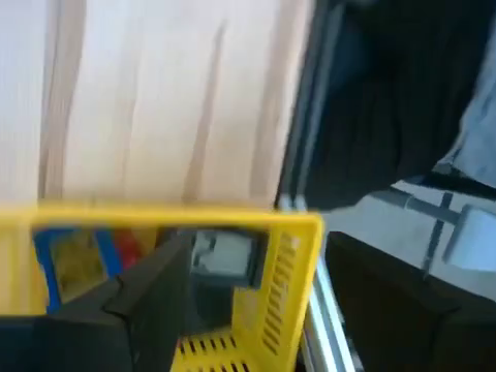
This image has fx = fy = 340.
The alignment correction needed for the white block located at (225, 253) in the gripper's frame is 1.4 cm left and 4.6 cm down.
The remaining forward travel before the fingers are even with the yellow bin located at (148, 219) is 4.2 cm.
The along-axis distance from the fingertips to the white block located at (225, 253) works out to 7.3 cm.
